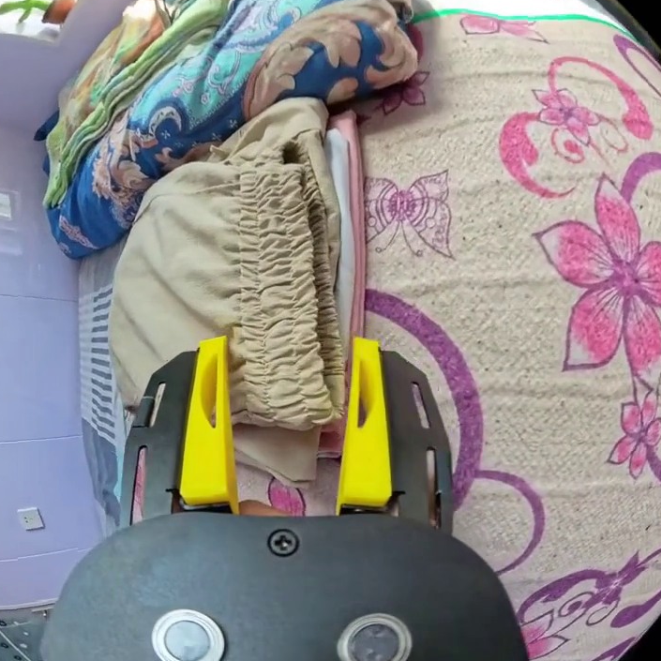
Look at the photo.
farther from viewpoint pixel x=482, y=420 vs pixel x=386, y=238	Pixel x=386, y=238
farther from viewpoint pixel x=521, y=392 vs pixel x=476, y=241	Pixel x=476, y=241
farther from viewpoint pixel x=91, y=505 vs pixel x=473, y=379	Pixel x=91, y=505
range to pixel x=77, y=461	89.8 centimeters
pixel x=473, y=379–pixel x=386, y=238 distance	15.7 centimeters
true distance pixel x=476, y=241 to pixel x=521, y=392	13.2 centimeters
